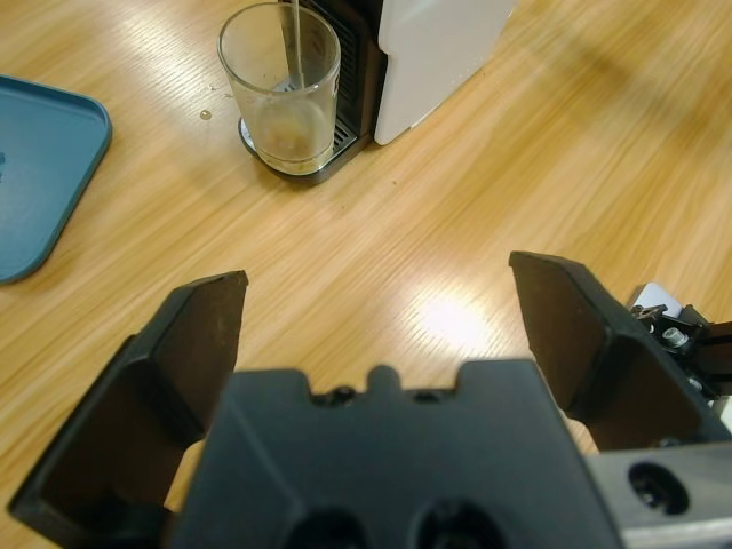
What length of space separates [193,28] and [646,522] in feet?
1.51

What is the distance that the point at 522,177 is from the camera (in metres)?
0.34

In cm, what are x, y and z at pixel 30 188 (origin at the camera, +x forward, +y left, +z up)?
(26.4, 27.6, 8.7)

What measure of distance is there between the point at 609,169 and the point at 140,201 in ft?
1.50

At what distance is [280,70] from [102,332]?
249mm

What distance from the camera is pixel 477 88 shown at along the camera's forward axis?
36.3 cm

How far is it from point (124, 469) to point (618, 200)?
1.441 feet

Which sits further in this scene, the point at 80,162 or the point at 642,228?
the point at 642,228

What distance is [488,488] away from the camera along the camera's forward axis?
1.68 inches

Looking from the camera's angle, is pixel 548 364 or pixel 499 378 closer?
pixel 499 378

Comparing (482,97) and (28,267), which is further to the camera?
(482,97)

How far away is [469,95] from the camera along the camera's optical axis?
359 mm

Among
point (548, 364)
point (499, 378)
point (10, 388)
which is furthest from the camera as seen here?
point (10, 388)

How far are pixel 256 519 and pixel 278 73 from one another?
0.33m

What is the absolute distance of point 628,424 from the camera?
7.5 centimetres

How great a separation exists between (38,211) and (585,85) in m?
0.55

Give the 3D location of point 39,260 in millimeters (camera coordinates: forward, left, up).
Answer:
(248, 249, 27)

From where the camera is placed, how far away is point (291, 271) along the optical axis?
0.28 m

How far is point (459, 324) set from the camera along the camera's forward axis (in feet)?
0.96

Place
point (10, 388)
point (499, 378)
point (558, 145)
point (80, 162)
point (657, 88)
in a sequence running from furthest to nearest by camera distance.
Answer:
point (657, 88) → point (558, 145) → point (80, 162) → point (10, 388) → point (499, 378)

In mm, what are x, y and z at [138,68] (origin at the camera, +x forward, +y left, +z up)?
(308, 217, 211)

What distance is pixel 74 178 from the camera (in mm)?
272

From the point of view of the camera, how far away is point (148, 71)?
0.31 m
